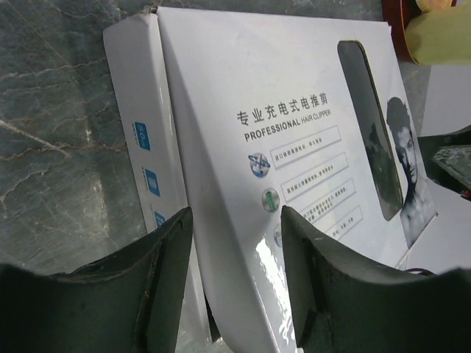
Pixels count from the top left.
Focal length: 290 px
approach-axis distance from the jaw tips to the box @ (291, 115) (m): 0.055
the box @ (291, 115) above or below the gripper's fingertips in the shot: above
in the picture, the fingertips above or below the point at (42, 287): above
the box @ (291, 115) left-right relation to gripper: right
